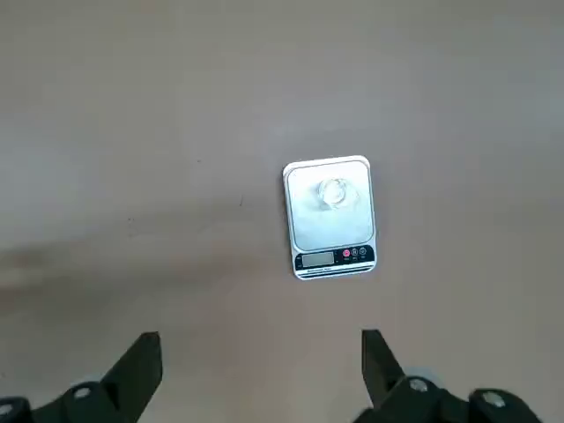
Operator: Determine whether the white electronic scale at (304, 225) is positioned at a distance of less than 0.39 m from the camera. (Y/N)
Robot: N
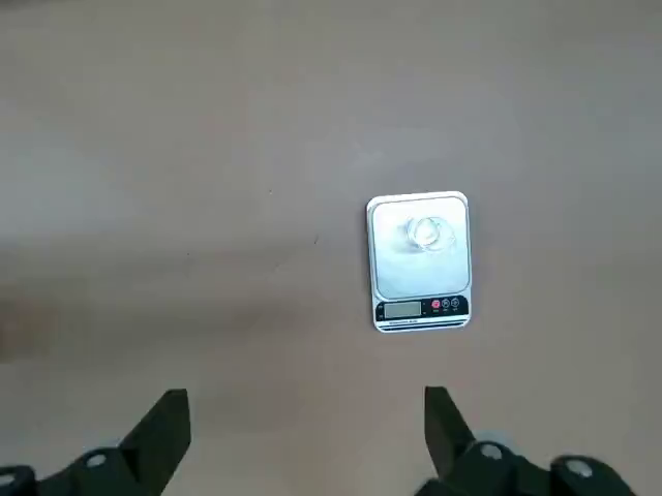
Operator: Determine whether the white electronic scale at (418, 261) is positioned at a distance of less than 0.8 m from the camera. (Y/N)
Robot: Y
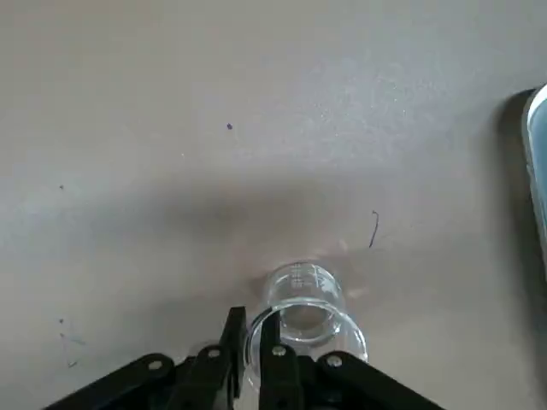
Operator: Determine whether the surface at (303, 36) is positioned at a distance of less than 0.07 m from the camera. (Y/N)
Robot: N
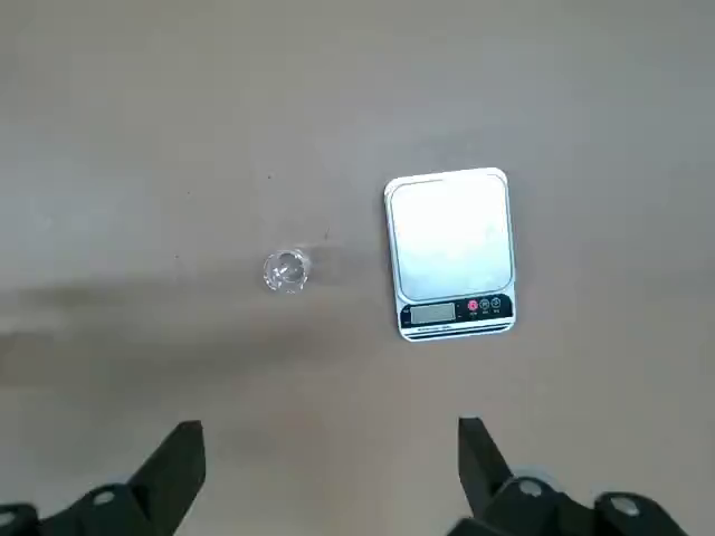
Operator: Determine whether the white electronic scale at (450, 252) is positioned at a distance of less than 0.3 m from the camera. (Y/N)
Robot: N
